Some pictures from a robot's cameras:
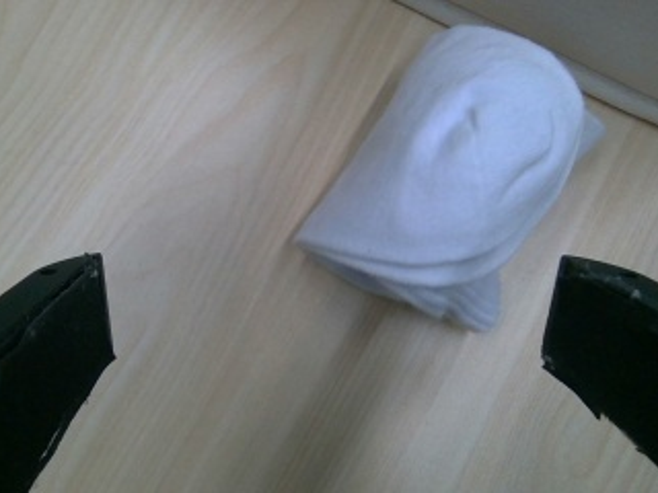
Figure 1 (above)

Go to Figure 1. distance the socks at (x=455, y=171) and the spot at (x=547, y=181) 2.9 centimetres
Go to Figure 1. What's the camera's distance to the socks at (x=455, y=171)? 12.8 centimetres
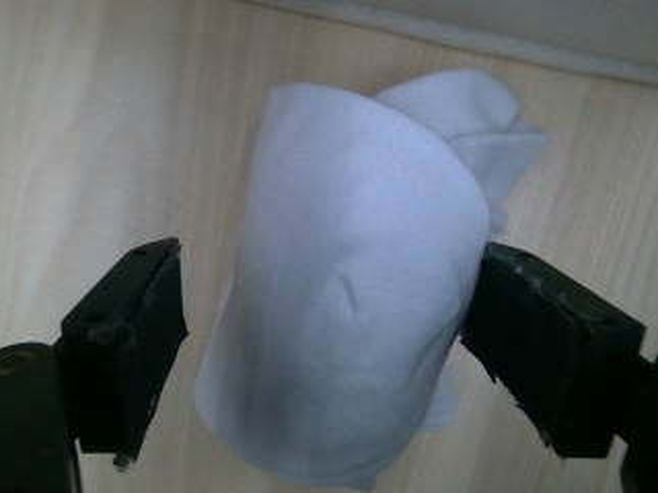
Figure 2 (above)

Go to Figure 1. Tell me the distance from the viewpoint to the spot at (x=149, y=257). 17.0 centimetres
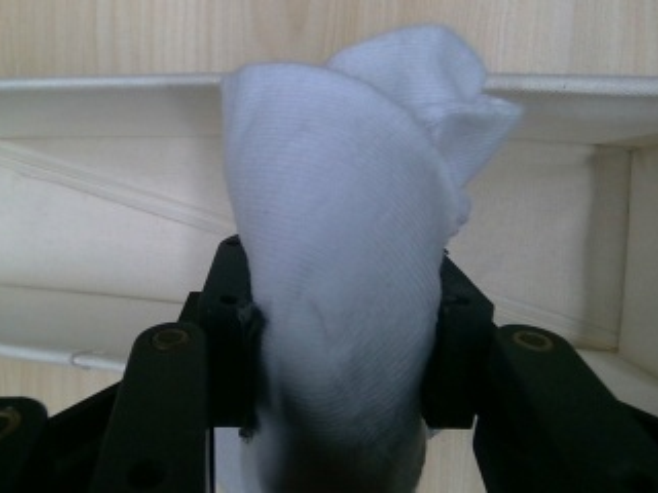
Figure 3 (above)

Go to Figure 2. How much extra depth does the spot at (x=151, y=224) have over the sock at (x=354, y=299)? 5.6 centimetres
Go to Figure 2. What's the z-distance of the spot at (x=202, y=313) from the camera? 14.0 centimetres
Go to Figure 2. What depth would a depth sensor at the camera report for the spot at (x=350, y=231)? 8.1 centimetres
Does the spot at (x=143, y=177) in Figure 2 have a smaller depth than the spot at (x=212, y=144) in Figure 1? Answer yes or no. yes
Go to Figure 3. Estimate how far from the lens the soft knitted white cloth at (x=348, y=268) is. 7.7 centimetres
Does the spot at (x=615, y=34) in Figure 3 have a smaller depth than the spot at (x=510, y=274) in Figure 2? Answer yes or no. no
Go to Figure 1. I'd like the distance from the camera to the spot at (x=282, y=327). 16.7 centimetres
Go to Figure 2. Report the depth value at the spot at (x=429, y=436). 14.6 centimetres
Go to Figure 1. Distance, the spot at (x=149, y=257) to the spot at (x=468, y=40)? 13.6 centimetres
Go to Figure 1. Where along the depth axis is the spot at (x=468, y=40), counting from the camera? 14.5 centimetres
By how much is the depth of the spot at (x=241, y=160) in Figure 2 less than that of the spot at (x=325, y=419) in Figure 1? 2.6 centimetres
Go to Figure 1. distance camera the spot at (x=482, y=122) 12.8 centimetres
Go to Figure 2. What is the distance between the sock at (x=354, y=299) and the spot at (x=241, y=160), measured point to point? 7.3 centimetres
